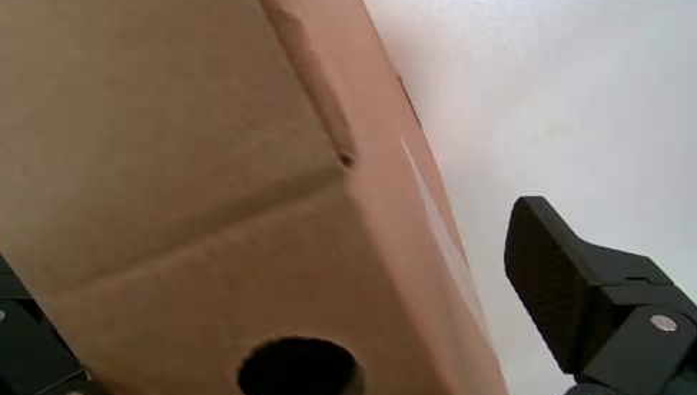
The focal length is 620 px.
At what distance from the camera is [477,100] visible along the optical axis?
30.4 centimetres

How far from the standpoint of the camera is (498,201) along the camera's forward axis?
333mm

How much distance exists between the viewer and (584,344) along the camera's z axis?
0.133 m

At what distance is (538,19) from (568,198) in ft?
0.319

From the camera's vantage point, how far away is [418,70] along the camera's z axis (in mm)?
294

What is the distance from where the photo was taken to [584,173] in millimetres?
327

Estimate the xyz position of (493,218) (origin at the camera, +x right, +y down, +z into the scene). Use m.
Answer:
(0.074, 0.011, 0.338)

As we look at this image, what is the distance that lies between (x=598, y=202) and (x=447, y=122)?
93 millimetres

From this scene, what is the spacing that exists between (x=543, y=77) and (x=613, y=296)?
0.644ft

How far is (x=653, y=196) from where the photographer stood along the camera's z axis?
13.20 inches

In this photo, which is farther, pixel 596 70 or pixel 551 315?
pixel 596 70

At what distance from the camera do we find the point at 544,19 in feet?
0.934

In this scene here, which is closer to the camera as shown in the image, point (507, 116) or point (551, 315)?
point (551, 315)

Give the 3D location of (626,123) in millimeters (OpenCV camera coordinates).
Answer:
(131, -35, 313)

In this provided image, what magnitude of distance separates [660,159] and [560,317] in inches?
8.64

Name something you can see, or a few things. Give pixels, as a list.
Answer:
- box (140, 118)

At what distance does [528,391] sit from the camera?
1.314ft
